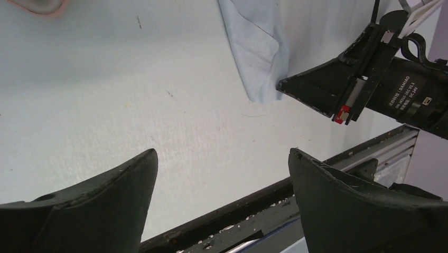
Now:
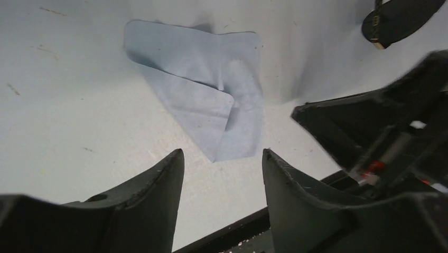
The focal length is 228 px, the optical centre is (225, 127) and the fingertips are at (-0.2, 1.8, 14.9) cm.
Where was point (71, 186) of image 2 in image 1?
[142, 126]
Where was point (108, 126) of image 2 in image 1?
[192, 77]
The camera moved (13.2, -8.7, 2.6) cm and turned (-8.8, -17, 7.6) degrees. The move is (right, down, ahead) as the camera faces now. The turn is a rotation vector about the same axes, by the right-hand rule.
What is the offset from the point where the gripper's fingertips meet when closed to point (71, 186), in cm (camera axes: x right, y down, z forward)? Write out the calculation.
In image 1: (142, 126)
Lens distortion: small
Corrected for the turn = (142, 126) rotated by (8.8, 17, -7.6) degrees = (211, 98)
Disparity in x = 211 - 71 = 140 px
Pixels from centre = 211 - 225 = -14 px
Depth = (focal length × move right - pixels from centre × move ahead) / disparity = (228 × 13.2 - (-14) × 2.6) / 140 = (3009.6 - (-36.4)) / 140 = 3046 / 140 = 21.8 cm
Right of the camera ≈ -14.9 cm
Down from the camera ≈ 5.7 cm
From the fingertips = (right, down, depth) - fingertips = (-14.9, 5.7, 21.8) - (-0.2, 1.8, 14.9) = (-14.7, 3.9, 6.9) cm
Between the fingers? no
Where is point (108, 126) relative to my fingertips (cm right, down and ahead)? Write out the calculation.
In image 1: (192, 77)
Lens distortion: small
Corrected for the turn = (192, 77) rotated by (8.8, 17, -7.6) degrees = (251, 39)
Disparity in x = 251 - 108 = 143 px
Pixels from centre = 251 - 225 = 26 px
Depth = (focal length × move right - pixels from centre × move ahead) / disparity = (228 × 13.2 - 26 × 2.6) / 143 = (3009.6 - 67.6) / 143 = 2942 / 143 = 20.6 cm
Right of the camera = (x - centre x) × depth / focal length = (108 - 225) × 20.6 / 228 = -10.6 cm
Down from the camera = (y - centre y) × depth / focal length = (126 - 127) × 20.6 / 228 = -0.1 cm
From the fingertips = (right, down, depth) - fingertips = (-10.6, -0.1, 20.6) - (-0.2, 1.8, 14.9) = (-10.4, -1.9, 5.7) cm
Between the fingers? no
